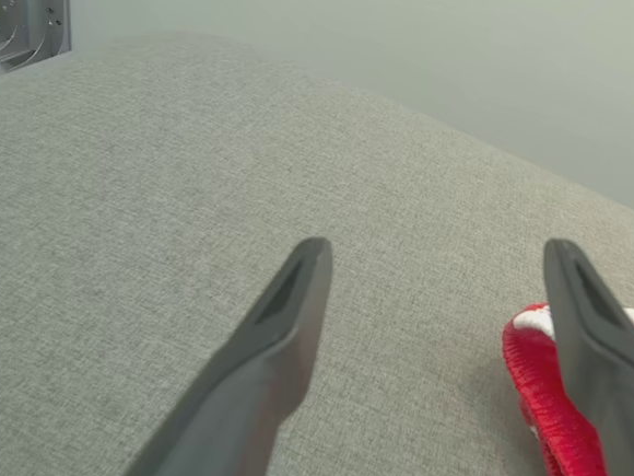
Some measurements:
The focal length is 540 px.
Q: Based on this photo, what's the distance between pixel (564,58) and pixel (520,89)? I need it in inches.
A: 2.6in.
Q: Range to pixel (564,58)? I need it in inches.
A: 24.2in.
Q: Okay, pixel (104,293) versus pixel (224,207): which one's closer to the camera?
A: Pixel (104,293).
